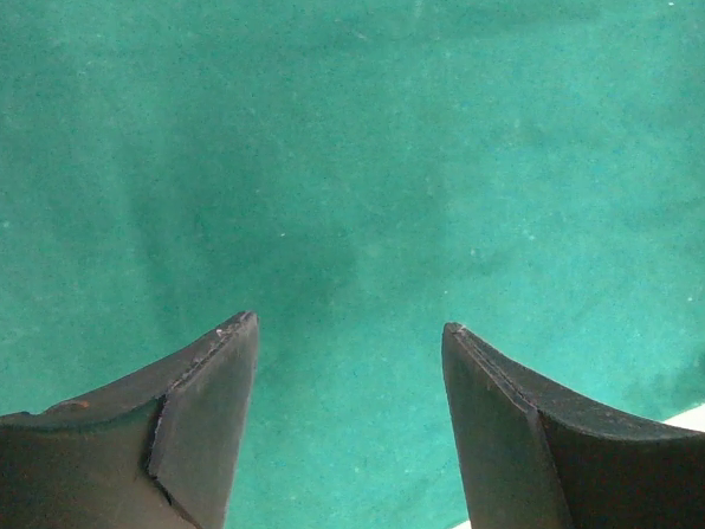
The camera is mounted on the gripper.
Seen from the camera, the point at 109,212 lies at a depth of 156 mm.
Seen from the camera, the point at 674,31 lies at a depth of 218 mm.
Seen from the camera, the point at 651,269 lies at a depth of 244 mm.
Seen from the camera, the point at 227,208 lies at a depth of 169 mm.
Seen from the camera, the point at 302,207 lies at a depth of 178 mm.
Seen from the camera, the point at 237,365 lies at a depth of 124 mm.
